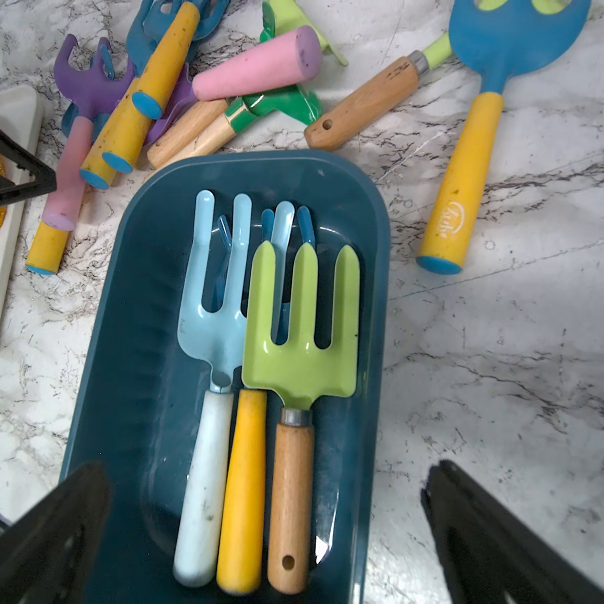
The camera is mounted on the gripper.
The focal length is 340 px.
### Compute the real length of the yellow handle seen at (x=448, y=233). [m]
0.106 m

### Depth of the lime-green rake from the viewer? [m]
0.208 m

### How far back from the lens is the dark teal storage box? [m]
0.236 m

